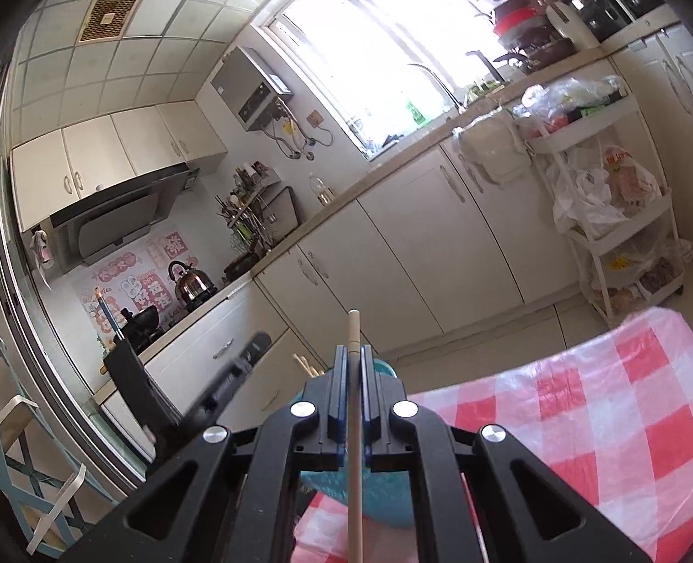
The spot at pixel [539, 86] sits 0.43 m from the camera.
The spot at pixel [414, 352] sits 1.28 m from the camera.
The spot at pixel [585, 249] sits 0.64 m from the camera.
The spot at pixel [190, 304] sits 1.40 m from the camera.
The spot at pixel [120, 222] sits 1.22 m from the camera.
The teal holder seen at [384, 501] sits 0.17 m from the camera.
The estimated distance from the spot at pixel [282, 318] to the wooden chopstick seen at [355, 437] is 1.46 m.
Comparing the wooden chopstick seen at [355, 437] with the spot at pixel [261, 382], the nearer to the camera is the wooden chopstick seen at [355, 437].
